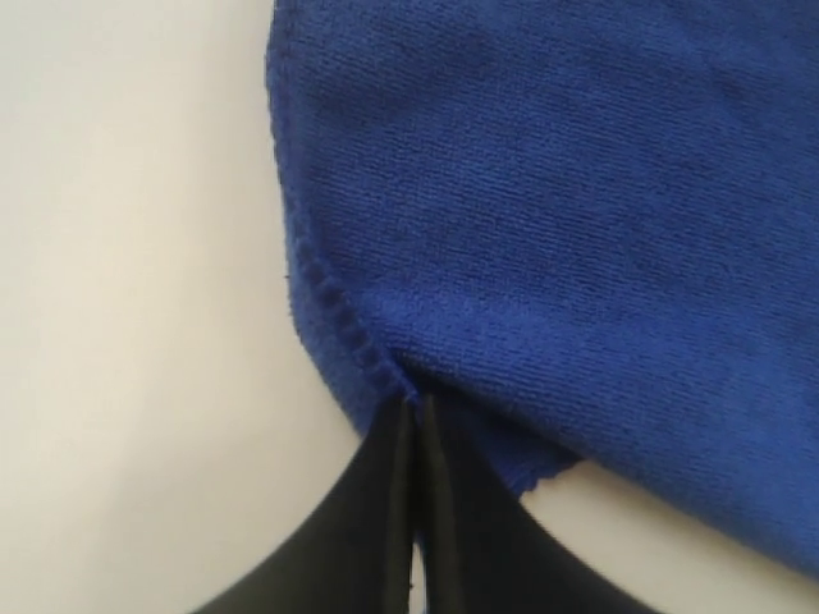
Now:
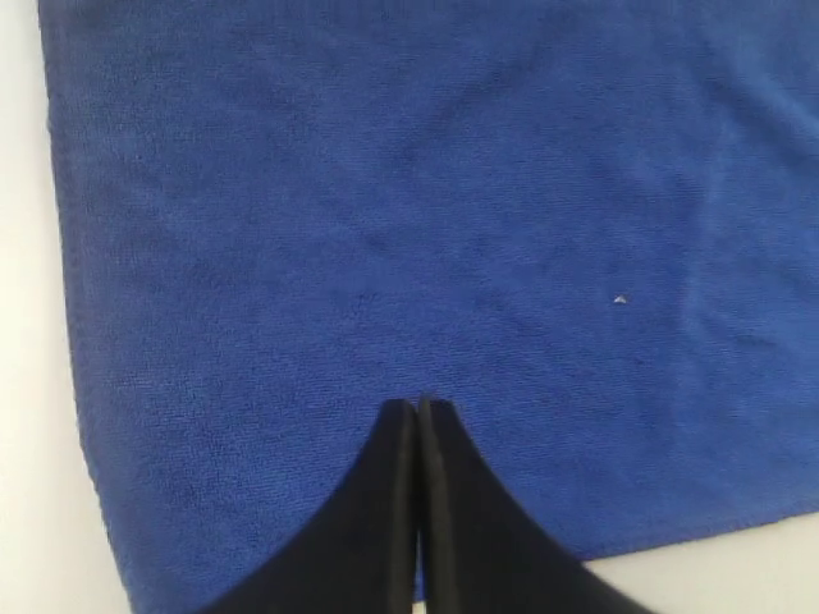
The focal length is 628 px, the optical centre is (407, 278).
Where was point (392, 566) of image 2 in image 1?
on the gripper
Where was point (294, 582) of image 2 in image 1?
on the gripper
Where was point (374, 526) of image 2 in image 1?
on the gripper
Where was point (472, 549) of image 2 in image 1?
on the gripper
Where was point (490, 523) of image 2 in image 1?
on the gripper
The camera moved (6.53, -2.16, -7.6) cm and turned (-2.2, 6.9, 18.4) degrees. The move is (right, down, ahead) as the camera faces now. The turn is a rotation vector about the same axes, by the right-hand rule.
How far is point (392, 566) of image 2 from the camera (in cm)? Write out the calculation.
Same point in image 1: it moves with the camera, so can't triangulate
Estimated depth ≈ 6.7 cm
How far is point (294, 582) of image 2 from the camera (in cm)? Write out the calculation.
Same point in image 1: it moves with the camera, so can't triangulate
Estimated depth ≈ 6.4 cm
